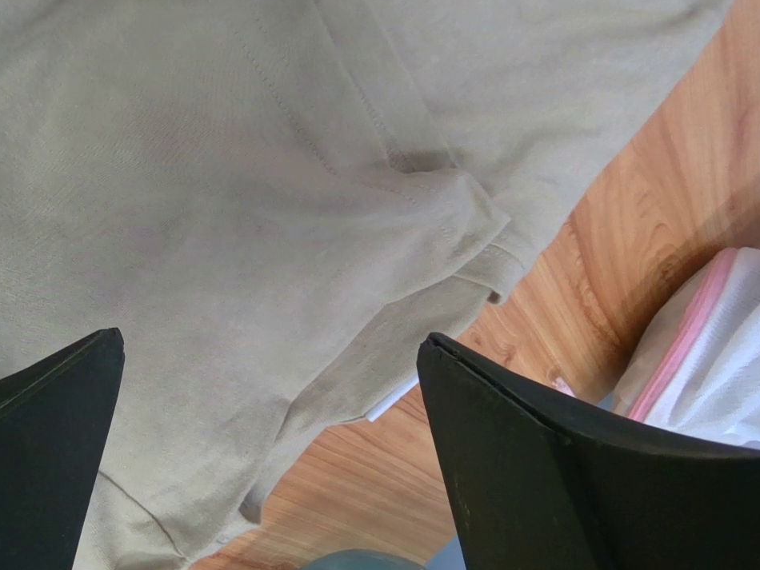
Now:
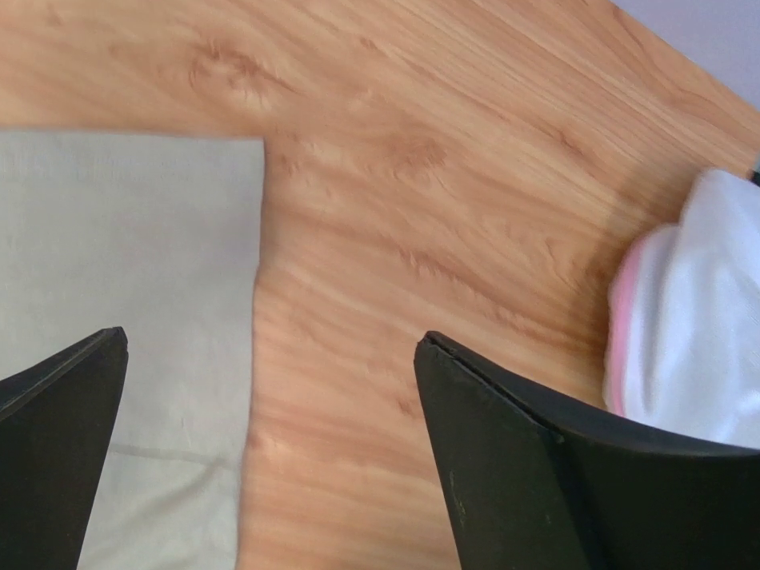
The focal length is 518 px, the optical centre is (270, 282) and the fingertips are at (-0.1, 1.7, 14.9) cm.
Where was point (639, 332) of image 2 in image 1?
[702, 347]
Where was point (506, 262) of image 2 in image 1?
[618, 232]
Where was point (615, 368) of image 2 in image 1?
[662, 377]
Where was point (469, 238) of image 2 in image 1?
[611, 195]
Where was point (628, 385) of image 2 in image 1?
[665, 394]
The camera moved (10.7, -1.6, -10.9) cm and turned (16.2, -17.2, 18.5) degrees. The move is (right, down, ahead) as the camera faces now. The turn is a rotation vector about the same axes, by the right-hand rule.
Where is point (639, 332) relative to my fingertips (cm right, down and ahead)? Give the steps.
Match in image 1: (702, 347)
Lens distortion: small
Corrected for the turn = (702, 347) rotated by (-16.2, 17.2, -18.5) degrees = (1129, 317)
Disparity in x = 1129 - 639 = 490 px
Pixels from centre = 1129 - 270 = 859 px
Depth = (focal length * move right - pixels from centre * move ahead) / disparity = (518 * 10.7 - 859 * (-10.9)) / 490 = (5542.6 - (-9363.1)) / 490 = 14905.7 / 490 = 30.4 cm
Right of the camera: about 22.0 cm
Down from the camera: about 3.0 cm
From the fingertips = (right, down, depth) - fingertips = (22.0, 3.0, 30.4) - (-0.1, 1.7, 14.9) = (22.1, 1.3, 15.5) cm
Between the fingers? no
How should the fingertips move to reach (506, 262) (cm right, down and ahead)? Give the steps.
Match in image 1: (618, 232)
Lens distortion: small
Corrected for the turn = (618, 232) rotated by (-16.2, 17.2, -18.5) degrees = (873, 216)
Disparity in x = 873 - 506 = 367 px
Pixels from centre = 873 - 270 = 603 px
Depth = (focal length * move right - pixels from centre * move ahead) / disparity = (518 * 10.7 - 603 * (-10.9)) / 367 = (5542.6 - (-6572.7)) / 367 = 12115.3 / 367 = 33.0 cm
Right of the camera = (x - centre x) * depth / focal length = (506 - 270) * 33.0 / 518 = 15.0 cm
Down from the camera = (y - centre y) * depth / focal length = (262 - 282) * 33.0 / 518 = -1.3 cm
From the fingertips = (right, down, depth) - fingertips = (15.0, -1.3, 33.0) - (-0.1, 1.7, 14.9) = (15.1, -3.0, 18.1) cm
Between the fingers? no
